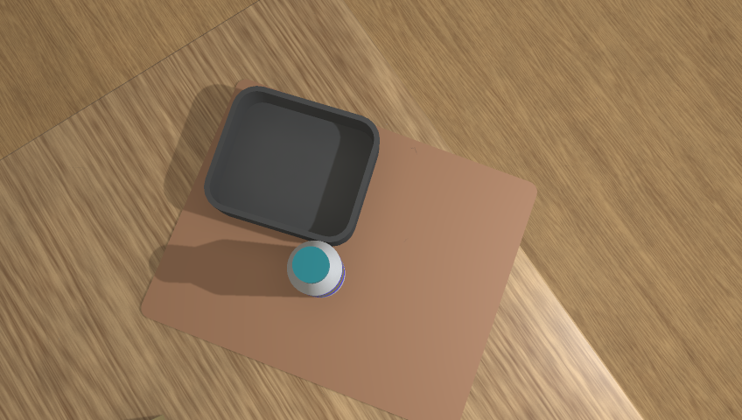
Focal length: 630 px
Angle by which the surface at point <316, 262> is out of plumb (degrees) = 90
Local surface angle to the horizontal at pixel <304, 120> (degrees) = 0
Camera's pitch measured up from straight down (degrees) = 9
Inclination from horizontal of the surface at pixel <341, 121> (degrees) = 89
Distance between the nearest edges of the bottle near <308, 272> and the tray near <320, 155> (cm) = 0.4
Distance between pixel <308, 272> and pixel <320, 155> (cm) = 16.9
